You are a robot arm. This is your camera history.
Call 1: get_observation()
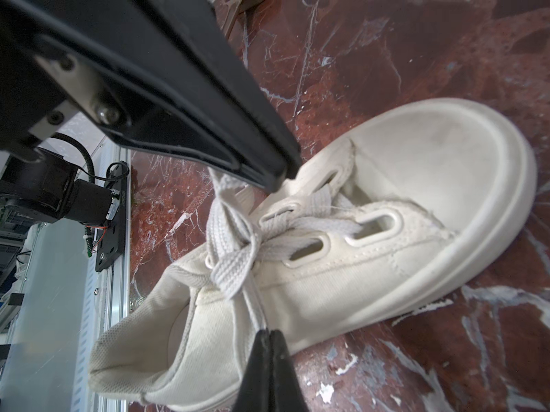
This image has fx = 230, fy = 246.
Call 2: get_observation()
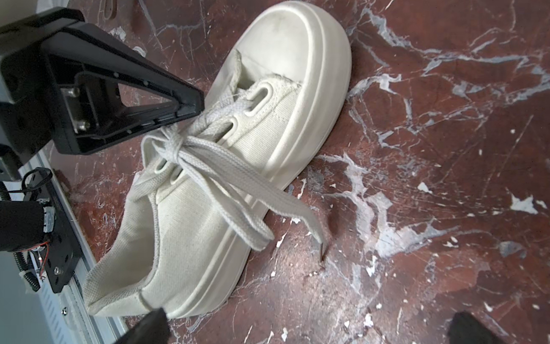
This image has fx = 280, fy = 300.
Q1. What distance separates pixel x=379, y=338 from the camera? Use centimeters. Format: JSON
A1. {"result_cm": 17.8}

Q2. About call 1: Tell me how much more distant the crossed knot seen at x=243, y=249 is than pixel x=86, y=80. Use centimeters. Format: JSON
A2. {"result_cm": 3.1}

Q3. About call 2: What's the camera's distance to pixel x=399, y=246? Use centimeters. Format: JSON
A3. {"result_cm": 17.6}

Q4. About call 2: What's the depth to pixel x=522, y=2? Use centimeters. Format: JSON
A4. {"result_cm": 14.6}

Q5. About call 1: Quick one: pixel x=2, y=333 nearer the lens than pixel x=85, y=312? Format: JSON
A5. {"result": false}

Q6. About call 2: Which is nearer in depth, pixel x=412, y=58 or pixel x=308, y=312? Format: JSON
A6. {"result": "pixel x=412, y=58"}

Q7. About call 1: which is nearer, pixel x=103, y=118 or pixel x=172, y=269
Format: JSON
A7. {"result": "pixel x=103, y=118"}

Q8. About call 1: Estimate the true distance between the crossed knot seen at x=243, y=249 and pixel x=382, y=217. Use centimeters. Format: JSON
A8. {"result_cm": 6.2}

